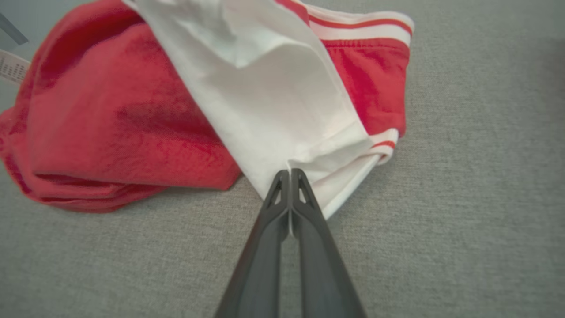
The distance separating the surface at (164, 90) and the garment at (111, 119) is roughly 27 millimetres.
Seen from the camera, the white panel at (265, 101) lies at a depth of 94 millimetres.
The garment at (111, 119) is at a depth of 95 millimetres.
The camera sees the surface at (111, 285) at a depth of 111 millimetres.
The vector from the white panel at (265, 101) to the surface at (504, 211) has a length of 126 millimetres.
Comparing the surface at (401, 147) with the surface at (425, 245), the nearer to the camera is the surface at (425, 245).
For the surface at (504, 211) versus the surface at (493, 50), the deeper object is the surface at (493, 50).
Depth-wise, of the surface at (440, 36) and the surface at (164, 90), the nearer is the surface at (164, 90).
